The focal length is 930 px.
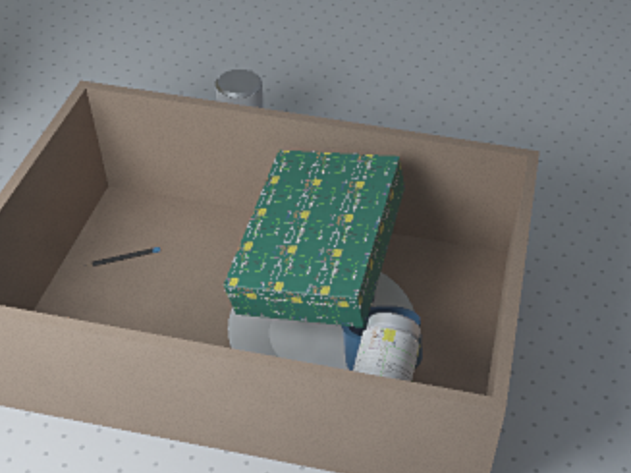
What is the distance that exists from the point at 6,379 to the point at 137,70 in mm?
681

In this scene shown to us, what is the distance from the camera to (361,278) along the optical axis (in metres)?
1.026

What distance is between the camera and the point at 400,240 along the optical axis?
1269mm

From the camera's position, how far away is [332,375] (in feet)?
2.939

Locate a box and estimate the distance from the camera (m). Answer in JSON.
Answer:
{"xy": [317, 238], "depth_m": 1.080}

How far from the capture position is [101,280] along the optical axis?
1219 mm

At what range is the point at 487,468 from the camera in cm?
93.5

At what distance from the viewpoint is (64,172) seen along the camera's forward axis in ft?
3.976

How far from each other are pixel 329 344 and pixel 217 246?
9.09 inches

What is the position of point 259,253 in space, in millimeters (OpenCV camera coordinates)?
(-64, 21, 1081)

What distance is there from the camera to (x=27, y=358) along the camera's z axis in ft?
3.270

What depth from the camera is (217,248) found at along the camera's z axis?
4.137 ft

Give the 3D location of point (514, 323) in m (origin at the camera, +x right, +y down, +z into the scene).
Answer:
(0.204, 0.089, 0.942)
